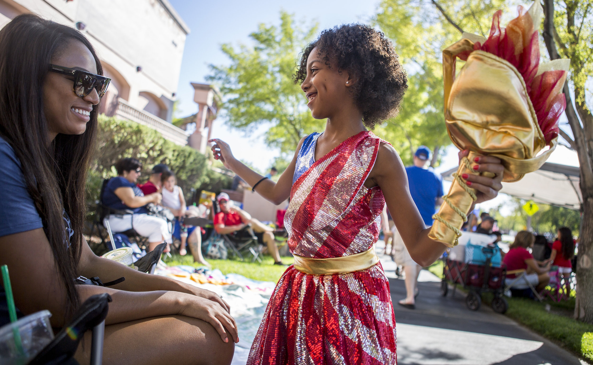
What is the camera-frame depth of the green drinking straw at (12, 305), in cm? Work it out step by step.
Edge pixels: (3, 265), (20, 355)
Physical span parallel to the image plane ≈ 21.5 cm
Span in the image = √((20 - 3)² + (355 - 265)²) = 92 px
Focal length ≈ 360 px
Depth = focal length · physical span / span in the image = 360 · 21.5 / 92 = 84.1 cm
